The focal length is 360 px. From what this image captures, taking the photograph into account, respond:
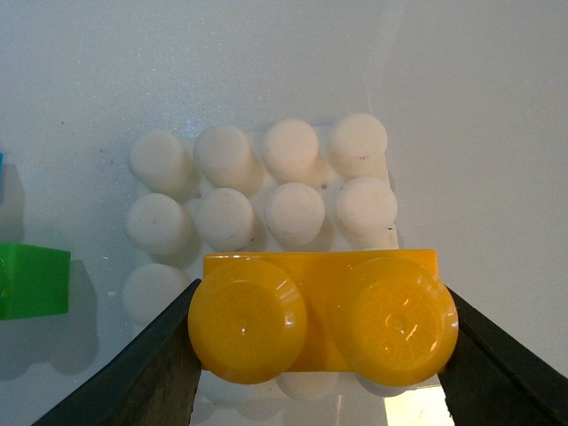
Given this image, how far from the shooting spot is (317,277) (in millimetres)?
87

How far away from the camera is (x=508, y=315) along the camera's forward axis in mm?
164

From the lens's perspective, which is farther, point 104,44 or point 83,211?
point 104,44

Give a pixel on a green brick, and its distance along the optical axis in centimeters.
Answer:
[31, 279], 14.9 centimeters

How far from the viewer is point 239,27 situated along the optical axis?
0.688 ft

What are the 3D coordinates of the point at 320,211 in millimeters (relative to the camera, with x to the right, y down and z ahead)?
(16, -3, 152)

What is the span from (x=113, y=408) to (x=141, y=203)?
11.2 cm

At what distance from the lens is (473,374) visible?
77mm

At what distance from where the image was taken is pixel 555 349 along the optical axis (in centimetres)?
15.9

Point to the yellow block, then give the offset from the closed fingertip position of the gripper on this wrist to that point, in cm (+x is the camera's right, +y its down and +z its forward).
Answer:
(319, 319), offset (0.0, 0.3, -1.7)

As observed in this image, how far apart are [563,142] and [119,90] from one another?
24.4 cm

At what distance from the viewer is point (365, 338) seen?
7.0 centimetres

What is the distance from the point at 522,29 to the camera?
0.199 meters

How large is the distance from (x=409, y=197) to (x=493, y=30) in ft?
0.374

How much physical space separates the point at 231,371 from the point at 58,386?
143 millimetres

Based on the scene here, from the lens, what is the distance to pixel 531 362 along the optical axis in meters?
0.070

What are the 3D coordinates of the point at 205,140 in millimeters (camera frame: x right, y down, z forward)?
(-35, -35, 161)

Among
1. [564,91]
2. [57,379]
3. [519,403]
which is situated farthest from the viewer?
[564,91]

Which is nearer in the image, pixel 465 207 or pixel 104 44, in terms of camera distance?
pixel 465 207
